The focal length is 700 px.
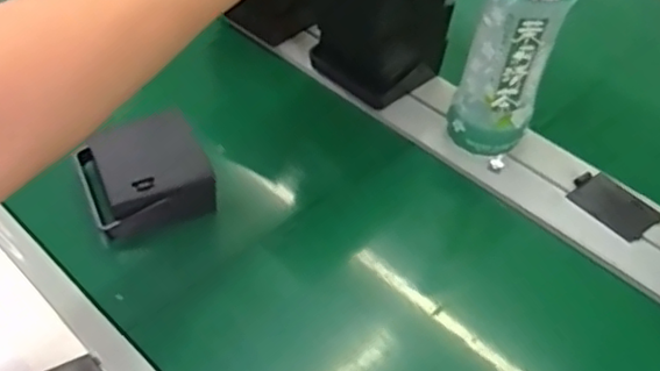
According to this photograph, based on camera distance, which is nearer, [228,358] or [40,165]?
[40,165]

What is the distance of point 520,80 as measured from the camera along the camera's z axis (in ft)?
1.826

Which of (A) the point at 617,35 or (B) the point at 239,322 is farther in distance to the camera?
(A) the point at 617,35

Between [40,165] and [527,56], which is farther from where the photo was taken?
[527,56]

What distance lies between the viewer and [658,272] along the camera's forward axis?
1.785 ft

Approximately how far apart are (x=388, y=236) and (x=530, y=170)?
0.613ft

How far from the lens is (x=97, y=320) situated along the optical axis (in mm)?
466

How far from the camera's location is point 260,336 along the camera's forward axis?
20.26 inches

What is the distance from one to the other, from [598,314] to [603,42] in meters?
0.269

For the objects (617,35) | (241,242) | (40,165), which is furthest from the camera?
(617,35)

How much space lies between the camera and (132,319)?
0.477 meters

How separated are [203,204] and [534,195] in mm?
270

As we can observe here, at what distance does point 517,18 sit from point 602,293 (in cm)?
27.4

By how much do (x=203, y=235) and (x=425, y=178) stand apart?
256 millimetres

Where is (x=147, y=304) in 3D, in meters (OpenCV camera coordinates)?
(-0.132, 0.085, 0.487)

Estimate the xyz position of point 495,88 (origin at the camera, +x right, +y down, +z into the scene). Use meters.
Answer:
(0.125, -0.073, 0.560)

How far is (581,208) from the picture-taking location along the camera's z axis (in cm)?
57.8

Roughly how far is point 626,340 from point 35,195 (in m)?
0.514

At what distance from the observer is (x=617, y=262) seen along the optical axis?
1.812ft

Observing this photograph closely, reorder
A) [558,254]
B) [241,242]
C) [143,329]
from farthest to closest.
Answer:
[558,254] → [241,242] → [143,329]

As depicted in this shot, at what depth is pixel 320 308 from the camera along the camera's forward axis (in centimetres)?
55.5

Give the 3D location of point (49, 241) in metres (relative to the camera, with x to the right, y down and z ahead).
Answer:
(-0.204, 0.040, 0.488)

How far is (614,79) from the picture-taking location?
704mm
